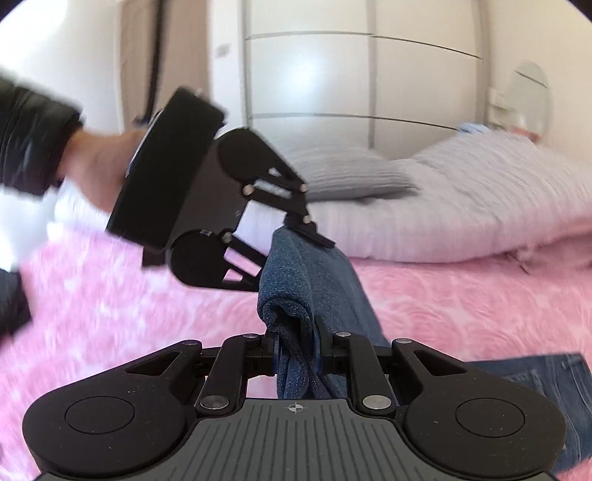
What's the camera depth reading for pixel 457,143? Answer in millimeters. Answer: around 880 mm
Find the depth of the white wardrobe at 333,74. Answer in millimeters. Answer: around 1553 mm
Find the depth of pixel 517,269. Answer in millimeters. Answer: around 504 mm
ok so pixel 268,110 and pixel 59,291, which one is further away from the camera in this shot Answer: pixel 268,110
